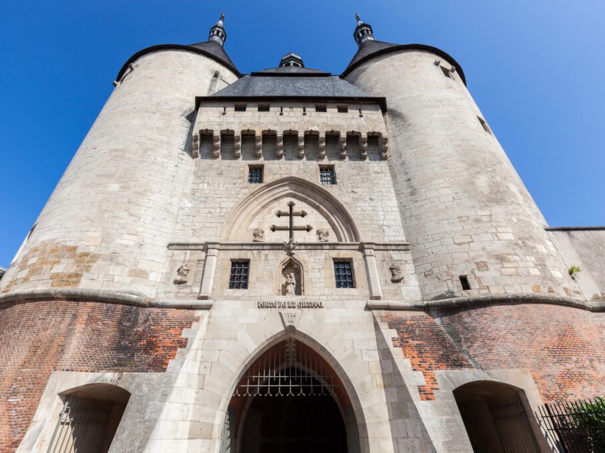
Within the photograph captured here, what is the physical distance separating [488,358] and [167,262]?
9.17 metres

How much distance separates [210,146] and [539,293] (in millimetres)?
11962

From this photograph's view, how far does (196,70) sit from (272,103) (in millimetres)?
5474

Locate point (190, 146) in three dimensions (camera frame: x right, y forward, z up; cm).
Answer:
(-456, 1201, 325)

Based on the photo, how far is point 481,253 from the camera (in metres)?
9.08

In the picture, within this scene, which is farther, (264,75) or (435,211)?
(264,75)

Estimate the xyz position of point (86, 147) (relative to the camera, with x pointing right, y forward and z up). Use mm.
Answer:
(-8286, 11195, 3018)

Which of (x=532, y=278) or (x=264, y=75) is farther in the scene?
(x=264, y=75)

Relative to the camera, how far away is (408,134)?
12.3 m

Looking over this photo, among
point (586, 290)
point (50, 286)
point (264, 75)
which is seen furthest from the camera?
point (264, 75)

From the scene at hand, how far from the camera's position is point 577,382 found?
7.16 m

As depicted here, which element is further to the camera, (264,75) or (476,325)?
(264,75)

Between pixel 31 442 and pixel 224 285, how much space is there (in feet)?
16.7

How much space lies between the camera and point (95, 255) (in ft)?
27.8

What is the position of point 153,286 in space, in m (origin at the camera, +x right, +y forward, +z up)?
(-4.40, 8.68, -1.76)

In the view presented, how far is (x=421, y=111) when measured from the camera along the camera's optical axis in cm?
1279

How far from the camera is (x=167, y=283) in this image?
8836mm

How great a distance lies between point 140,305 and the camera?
320 inches

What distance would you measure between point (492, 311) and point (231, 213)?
8.28 metres

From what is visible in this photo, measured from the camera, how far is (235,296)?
870 centimetres

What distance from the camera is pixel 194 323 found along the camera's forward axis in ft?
26.3

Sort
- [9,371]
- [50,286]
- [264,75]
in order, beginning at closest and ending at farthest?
[9,371] < [50,286] < [264,75]

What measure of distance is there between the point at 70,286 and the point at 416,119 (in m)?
13.4
